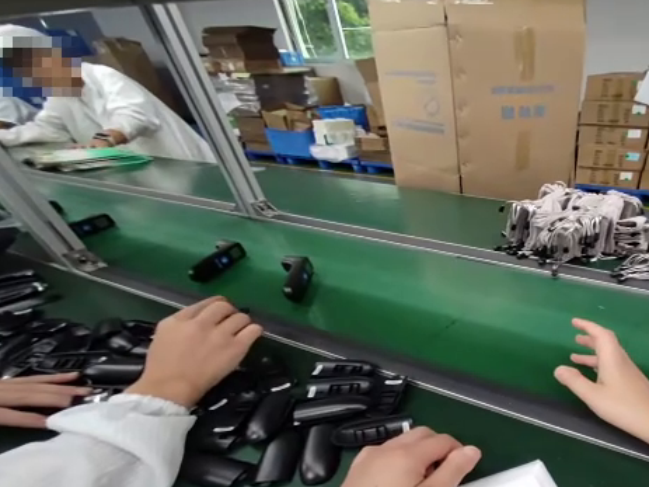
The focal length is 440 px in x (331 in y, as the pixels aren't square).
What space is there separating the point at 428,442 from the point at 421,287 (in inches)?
15.72

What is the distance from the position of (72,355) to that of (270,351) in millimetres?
238

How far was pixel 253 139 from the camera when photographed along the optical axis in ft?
18.53

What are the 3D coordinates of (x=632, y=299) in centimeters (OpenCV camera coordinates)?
(41.0, 8.7, 51.9)

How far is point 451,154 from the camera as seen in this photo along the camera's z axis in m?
1.18

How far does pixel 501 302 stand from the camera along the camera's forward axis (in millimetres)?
595

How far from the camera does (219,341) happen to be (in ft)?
1.66

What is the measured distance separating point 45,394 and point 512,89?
45.81 inches

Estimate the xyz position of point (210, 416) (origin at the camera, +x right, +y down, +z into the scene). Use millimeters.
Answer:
(-107, 216, 459)

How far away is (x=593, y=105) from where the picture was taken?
2702 millimetres

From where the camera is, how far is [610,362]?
12.58 inches

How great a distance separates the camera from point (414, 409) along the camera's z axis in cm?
39.8

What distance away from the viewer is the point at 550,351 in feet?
1.46

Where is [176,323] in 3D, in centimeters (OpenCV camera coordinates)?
(-13.5, 10.7, 50.9)

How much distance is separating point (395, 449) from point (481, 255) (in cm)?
52.2

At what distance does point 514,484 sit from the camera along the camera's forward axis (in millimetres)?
272
